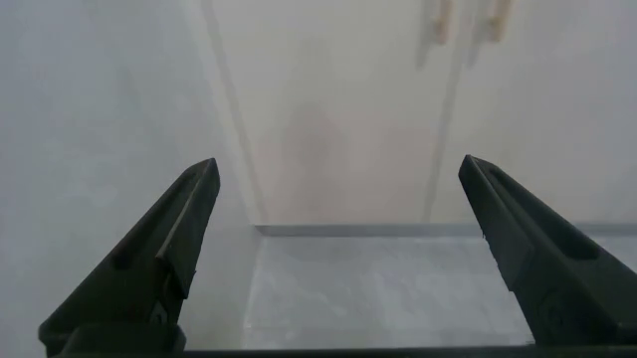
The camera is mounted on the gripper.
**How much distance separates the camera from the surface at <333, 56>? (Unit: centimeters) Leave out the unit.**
54

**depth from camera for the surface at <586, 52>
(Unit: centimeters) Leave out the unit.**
52

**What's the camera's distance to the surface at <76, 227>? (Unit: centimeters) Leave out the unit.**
31

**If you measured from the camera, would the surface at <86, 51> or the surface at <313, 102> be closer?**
surface at <86, 51>

